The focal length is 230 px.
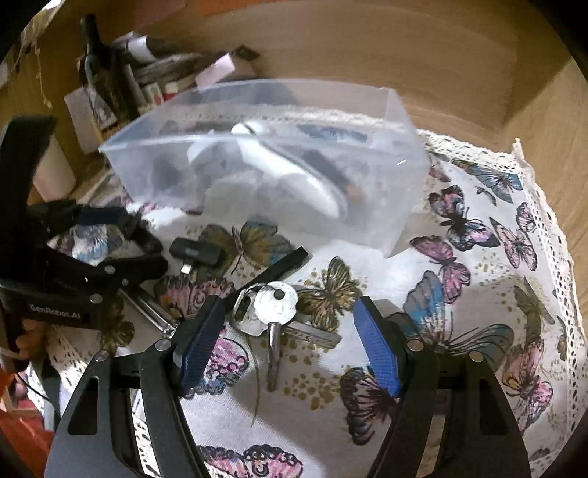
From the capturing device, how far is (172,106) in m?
0.21

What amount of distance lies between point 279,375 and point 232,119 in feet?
1.04

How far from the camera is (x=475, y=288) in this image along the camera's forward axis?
120 mm

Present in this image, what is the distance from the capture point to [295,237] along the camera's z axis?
0.515ft

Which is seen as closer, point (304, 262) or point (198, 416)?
point (198, 416)

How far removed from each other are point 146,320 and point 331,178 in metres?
0.15

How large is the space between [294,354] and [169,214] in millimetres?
157

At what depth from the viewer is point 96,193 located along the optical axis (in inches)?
8.95

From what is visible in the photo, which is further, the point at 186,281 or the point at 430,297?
the point at 186,281

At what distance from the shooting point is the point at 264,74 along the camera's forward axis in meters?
0.30

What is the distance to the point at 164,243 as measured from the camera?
0.16 meters

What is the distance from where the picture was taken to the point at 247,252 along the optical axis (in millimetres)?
154

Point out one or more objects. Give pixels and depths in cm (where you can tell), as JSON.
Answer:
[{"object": "small black dongle", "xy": [196, 252], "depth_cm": 15.3}, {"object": "white computer mouse", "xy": [294, 176], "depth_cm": 12.2}, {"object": "metal tube", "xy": [146, 311], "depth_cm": 12.0}, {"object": "thin black stick", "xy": [272, 272], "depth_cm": 14.0}, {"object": "clear plastic bin", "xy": [400, 205]}]

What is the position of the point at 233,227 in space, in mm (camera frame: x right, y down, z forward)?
(-41, -12, 167)

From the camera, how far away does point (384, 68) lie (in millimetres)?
242

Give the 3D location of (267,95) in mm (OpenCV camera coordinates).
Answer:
(-25, -182, 234)

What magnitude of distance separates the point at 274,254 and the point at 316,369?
0.08 m

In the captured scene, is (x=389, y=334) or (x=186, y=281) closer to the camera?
(x=389, y=334)
